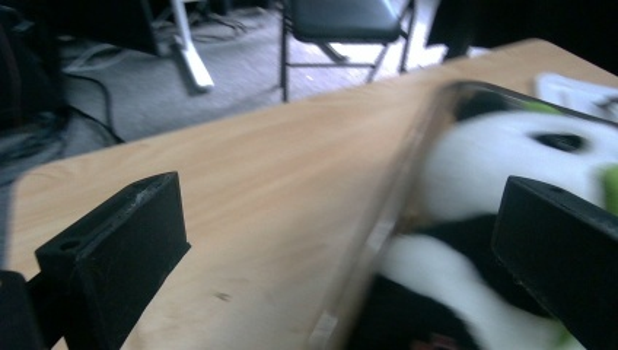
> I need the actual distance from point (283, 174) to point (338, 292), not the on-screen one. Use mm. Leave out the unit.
131
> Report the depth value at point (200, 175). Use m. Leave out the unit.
0.317
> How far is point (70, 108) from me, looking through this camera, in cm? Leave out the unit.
128.0
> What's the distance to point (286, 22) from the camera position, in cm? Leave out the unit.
101.9
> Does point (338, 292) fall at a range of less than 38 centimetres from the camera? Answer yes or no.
Yes.
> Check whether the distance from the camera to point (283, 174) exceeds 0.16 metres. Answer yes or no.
Yes.
